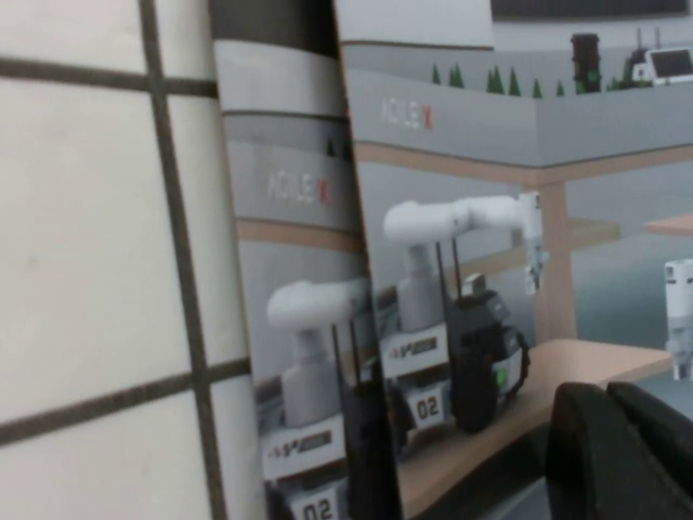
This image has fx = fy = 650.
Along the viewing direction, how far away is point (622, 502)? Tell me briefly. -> Maybe 7.6 centimeters.
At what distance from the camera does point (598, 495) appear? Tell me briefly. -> Estimated at 7.9 centimeters.
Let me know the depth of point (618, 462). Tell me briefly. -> Around 8.5 centimeters.
